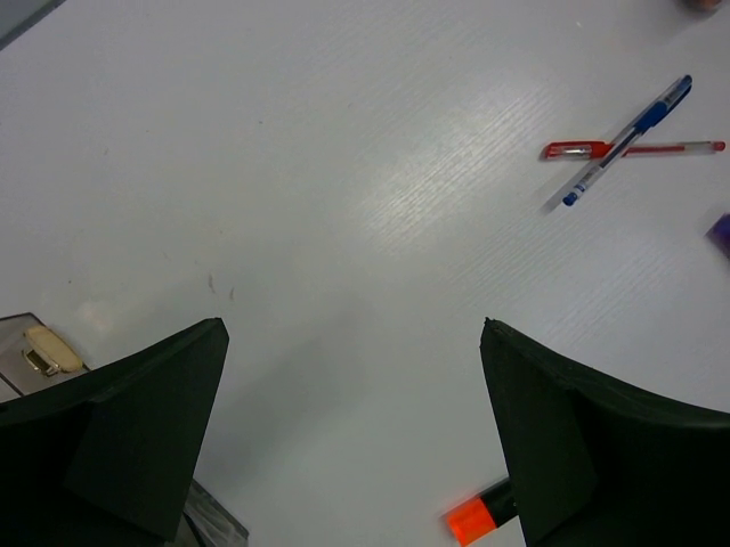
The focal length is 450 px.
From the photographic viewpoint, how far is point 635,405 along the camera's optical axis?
0.249 feet

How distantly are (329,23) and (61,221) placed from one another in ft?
0.791

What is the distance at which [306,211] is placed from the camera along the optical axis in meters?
0.332

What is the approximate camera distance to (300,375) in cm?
34.0

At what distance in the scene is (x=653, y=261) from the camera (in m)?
0.359

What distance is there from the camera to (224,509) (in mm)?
342

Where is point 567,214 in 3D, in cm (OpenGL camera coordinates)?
(15.6, 4.7, -35.0)

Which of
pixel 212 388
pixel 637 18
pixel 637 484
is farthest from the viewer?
pixel 637 18

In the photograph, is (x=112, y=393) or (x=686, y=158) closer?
(x=112, y=393)

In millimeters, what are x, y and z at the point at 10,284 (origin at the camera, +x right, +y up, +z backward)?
(-257, -7, -317)

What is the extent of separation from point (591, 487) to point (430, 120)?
0.986 feet

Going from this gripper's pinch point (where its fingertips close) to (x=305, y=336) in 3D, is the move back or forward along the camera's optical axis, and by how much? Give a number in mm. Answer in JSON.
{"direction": "forward", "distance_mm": 189}

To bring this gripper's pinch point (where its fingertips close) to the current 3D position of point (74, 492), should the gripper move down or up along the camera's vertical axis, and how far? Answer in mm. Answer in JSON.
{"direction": "down", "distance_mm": 18}

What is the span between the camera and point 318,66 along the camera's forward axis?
12.83 inches

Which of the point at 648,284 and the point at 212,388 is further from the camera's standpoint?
the point at 648,284

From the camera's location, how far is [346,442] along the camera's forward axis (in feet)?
1.138

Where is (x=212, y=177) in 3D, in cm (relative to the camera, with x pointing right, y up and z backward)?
(-11.4, 7.1, -32.5)

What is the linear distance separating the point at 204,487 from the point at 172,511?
26.3cm

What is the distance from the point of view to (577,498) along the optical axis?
0.082 metres

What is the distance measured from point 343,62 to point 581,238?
0.227 m

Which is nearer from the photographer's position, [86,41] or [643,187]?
[86,41]

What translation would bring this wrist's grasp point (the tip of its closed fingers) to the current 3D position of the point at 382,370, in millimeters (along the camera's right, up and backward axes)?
(17, -56, -196)

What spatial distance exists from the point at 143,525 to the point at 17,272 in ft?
1.000

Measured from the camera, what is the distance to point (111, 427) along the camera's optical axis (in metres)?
0.085

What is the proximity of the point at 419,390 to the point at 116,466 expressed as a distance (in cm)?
28.2

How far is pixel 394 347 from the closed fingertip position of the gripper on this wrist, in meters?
0.201

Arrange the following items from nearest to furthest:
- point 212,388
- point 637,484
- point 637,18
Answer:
point 637,484
point 212,388
point 637,18
